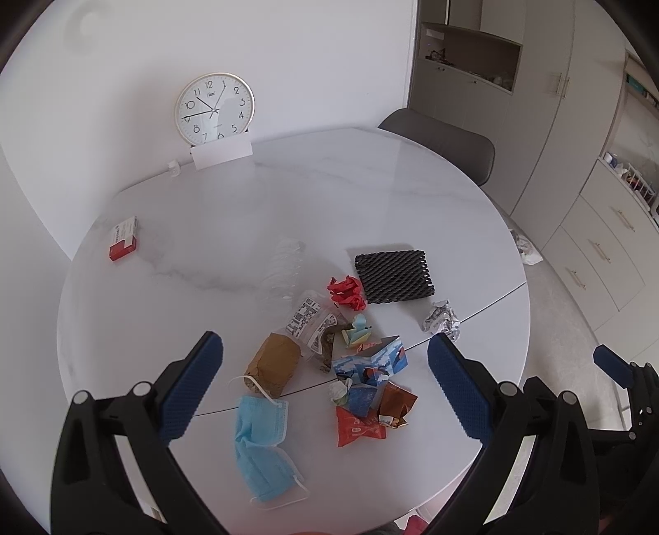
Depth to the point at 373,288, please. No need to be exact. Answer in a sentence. The camera sees the point at 373,288 at a depth of 42 cm.
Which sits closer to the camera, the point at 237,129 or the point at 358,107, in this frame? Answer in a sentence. Between the point at 237,129 and the point at 358,107, the one closer to the camera is the point at 237,129.
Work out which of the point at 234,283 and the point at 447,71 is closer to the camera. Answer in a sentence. Of the point at 234,283 and the point at 447,71, the shallower in depth is the point at 234,283.
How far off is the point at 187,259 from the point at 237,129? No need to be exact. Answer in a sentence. In the real scene, the point at 237,129 and the point at 187,259 are separated by 46 cm, point to point.
